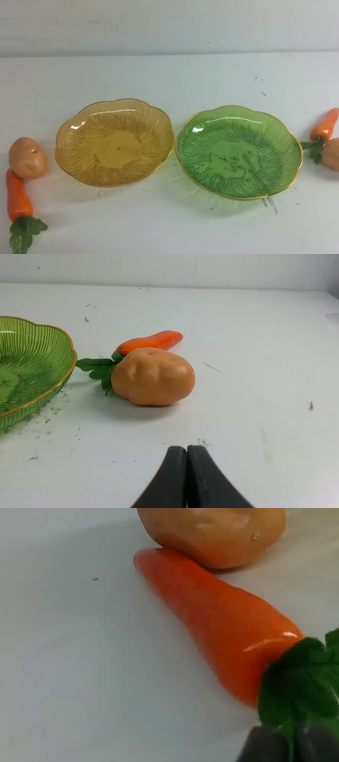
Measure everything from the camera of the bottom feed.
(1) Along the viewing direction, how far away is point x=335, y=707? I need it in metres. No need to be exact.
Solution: 0.24 metres
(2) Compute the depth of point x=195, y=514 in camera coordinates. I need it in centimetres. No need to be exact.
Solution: 33 centimetres
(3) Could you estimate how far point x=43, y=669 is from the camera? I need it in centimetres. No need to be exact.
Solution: 34 centimetres
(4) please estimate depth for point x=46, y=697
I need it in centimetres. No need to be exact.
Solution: 32 centimetres
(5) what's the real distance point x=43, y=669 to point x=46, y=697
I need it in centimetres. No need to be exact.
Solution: 2 centimetres
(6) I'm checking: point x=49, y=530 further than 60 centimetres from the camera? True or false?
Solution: false
